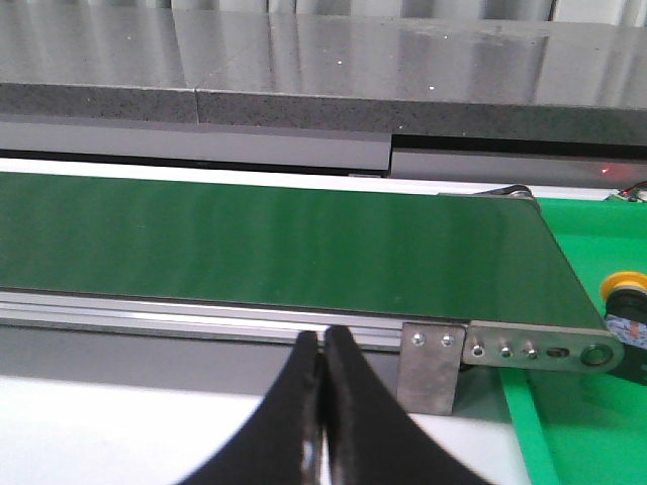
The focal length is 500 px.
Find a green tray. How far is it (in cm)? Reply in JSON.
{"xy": [580, 424], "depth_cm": 29.8}
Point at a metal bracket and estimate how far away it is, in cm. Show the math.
Position in the image: (434, 368)
Endpoints: (400, 365), (458, 372)
Size in the image = sqrt((458 - 400)^2 + (372 - 365)^2) = 58 px
True size: about 3.3 cm
Depth = focal length * true size / size in the image = 500 * 3.3 / 58 = 28.4 cm
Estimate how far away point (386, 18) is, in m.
1.002
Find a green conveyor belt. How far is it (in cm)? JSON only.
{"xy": [263, 243], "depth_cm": 33.8}
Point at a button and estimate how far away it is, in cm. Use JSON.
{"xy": [627, 301], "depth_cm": 35.2}
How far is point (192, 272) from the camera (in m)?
0.309
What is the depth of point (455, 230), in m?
0.354
